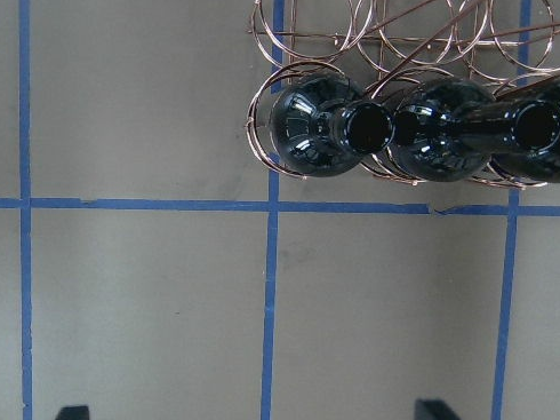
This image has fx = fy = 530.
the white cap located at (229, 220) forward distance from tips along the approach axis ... Not in the image
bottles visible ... True
